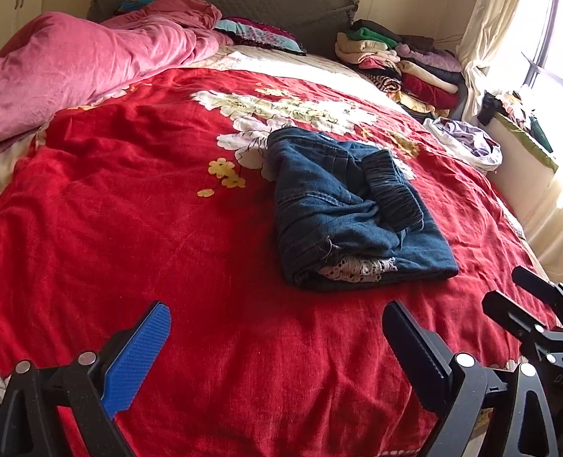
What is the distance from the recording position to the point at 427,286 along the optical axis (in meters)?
0.225

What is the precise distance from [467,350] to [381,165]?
0.669 feet

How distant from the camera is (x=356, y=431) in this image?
13.4 cm

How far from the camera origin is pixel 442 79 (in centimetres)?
140.2

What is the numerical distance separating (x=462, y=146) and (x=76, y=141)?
5.576ft

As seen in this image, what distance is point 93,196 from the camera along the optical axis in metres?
0.204

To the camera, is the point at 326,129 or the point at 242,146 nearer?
the point at 242,146

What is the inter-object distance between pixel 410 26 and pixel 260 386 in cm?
259.8

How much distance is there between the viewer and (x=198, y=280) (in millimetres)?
176

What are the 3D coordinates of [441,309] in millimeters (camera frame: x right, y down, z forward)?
(153, 76, 209)

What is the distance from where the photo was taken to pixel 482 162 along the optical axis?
1162 mm

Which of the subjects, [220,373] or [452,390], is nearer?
[452,390]

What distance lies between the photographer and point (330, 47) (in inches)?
66.50

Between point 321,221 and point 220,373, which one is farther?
point 321,221

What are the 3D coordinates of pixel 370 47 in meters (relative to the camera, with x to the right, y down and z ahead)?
(0.596, -1.209, 1.379)

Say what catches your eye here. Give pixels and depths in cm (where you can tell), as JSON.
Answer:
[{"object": "pants", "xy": [353, 212], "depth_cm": 19.5}, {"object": "pink duvet", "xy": [61, 76]}, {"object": "red blanket", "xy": [146, 224], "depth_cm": 19.6}]

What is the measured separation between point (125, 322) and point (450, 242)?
1.126 feet

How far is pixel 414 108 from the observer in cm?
150.5
